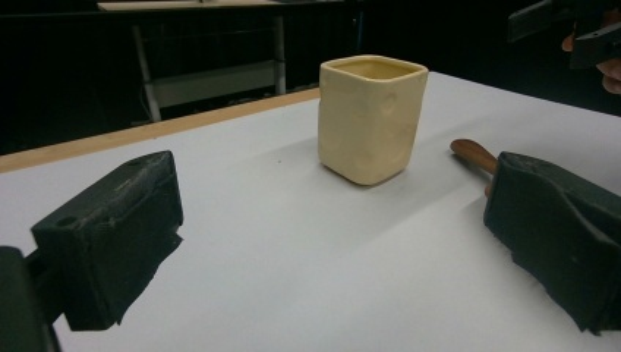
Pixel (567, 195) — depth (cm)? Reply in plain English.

I'd say 6.6 centimetres.

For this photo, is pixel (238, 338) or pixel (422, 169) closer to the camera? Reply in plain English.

I'd say pixel (238, 338).

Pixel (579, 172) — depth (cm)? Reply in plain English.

That's 35.0 centimetres.

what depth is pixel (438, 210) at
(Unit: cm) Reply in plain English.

Around 29.0 centimetres.

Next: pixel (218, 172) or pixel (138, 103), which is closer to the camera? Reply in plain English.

Pixel (218, 172) is nearer the lens.

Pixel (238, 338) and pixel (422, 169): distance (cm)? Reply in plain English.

About 25.9 centimetres.

